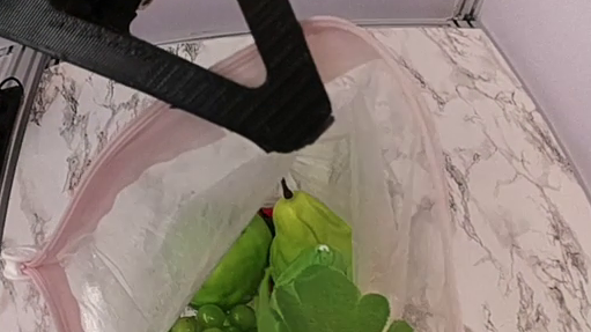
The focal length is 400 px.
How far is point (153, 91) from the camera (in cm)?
8.0
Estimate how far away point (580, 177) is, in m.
0.426
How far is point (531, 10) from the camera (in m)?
0.486
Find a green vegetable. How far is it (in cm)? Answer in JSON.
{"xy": [234, 282], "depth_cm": 23.9}
